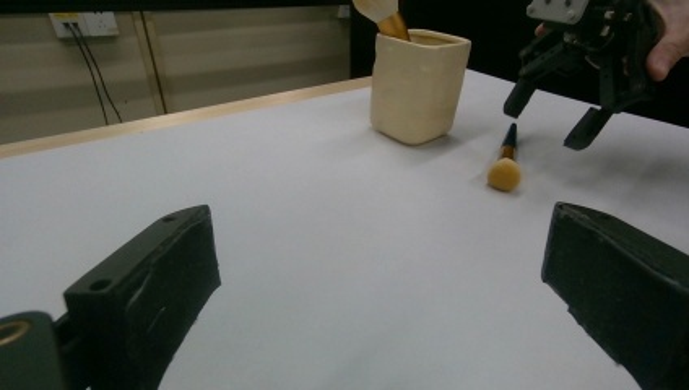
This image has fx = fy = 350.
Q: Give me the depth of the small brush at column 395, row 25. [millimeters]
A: 358
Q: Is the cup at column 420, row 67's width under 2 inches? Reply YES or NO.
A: NO
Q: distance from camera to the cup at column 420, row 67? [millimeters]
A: 347
